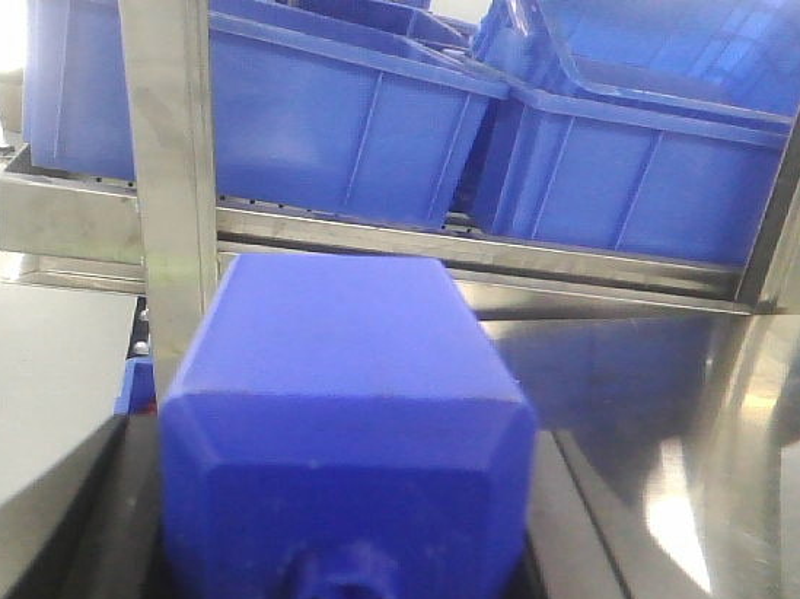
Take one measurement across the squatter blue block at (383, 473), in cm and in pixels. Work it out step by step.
Real size ≈ 4.0 cm
Opposite edges: (163, 473), (528, 473)
Size in the image = 528 − 163 = 365 px
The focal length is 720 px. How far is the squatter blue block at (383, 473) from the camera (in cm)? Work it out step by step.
Distance from the camera = focal length × real size / size in the image = 720 × 4.0 / 365 = 7.9 cm
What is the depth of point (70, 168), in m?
0.663
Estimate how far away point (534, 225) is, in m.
0.759
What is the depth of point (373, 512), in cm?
7.7
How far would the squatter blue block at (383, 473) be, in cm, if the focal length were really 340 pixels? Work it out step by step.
Distance from the camera = focal length × real size / size in the image = 340 × 4.0 / 365 = 3.7 cm
